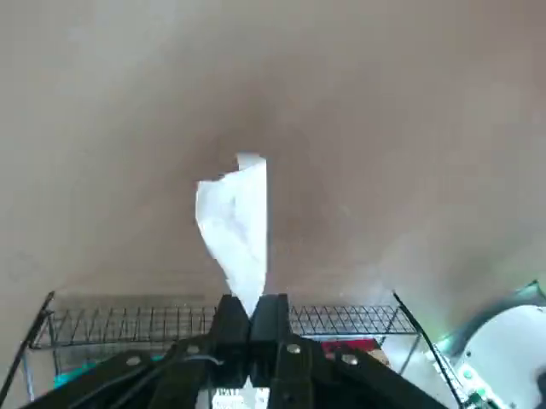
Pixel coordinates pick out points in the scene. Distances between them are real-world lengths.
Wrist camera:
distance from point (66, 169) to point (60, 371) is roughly 24 centimetres
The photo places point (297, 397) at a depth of 8 centimetres.
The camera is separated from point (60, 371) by 36 centimetres.
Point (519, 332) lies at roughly 46 centimetres from the camera.
